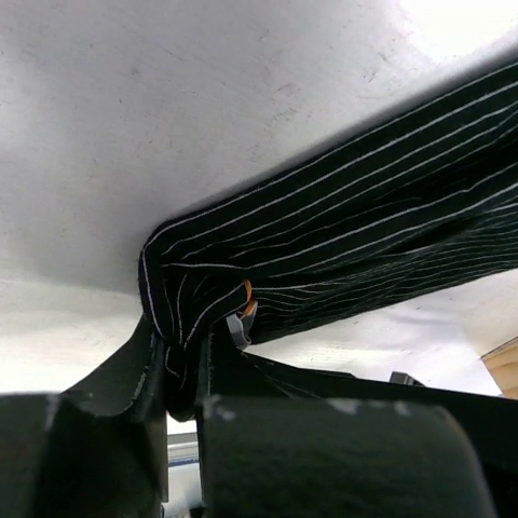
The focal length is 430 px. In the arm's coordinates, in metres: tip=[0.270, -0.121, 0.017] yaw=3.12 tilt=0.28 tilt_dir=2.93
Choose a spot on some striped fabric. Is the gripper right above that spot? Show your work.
Striped fabric: pixel (432, 202)
Where the gripper would land: (185, 291)
Offset right in the picture ≈ 0.072 m
Offset up in the picture ≈ 0.042 m
Picture right, in the arm's axes = (cos(yaw), sin(yaw)) = (cos(3.12), sin(3.12)) = (-1.000, 0.022)
Picture up, in the arm's axes = (-sin(yaw), cos(yaw)) = (-0.022, -1.000)
Move = offset right × picture right + offset up × picture up = 0.072 × (-1.000, 0.022) + 0.042 × (-0.022, -1.000) = (-0.073, -0.040) m
Target = tip + move = (0.270, -0.121) + (-0.073, -0.040) = (0.197, -0.161) m
Length of the move = √((-0.073)² + (-0.040)²) = 0.083 m
Lined up (within 0.02 m)? 0.083 ≥ 0.02, so no
